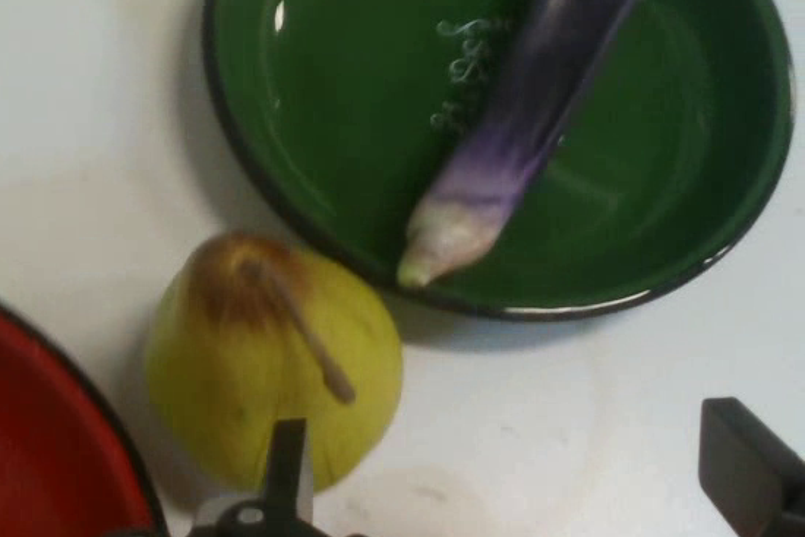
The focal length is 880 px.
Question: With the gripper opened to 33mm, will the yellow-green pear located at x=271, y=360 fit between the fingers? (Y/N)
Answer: N

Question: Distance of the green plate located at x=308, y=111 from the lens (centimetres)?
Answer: 34.0cm

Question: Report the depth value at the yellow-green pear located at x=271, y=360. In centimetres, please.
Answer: 22.4cm

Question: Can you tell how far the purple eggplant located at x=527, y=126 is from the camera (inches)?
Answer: 12.3in

